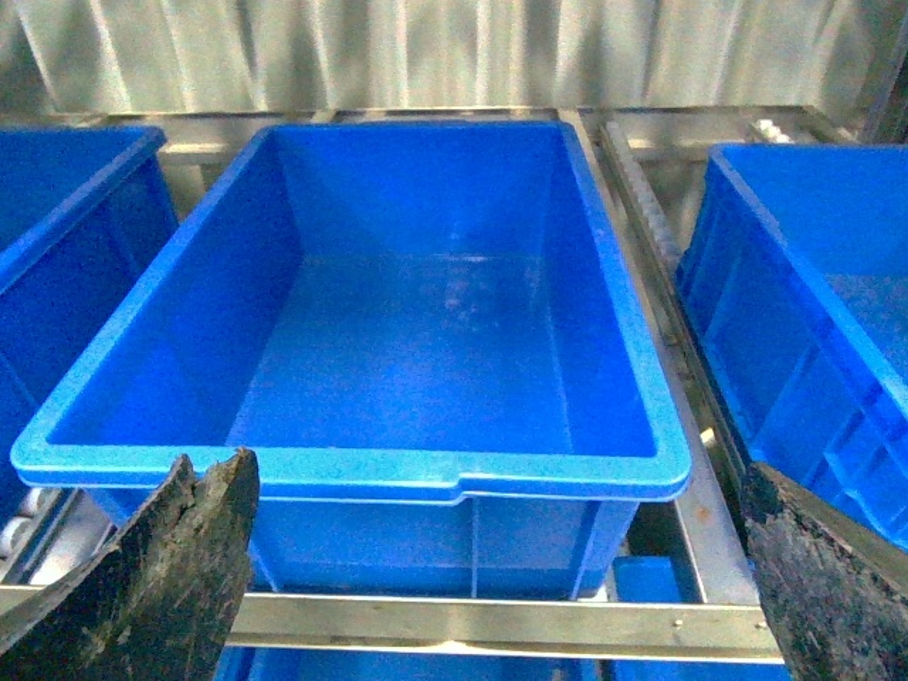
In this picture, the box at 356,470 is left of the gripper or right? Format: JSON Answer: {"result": "left"}
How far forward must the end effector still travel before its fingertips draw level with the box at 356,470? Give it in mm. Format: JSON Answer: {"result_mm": 132}
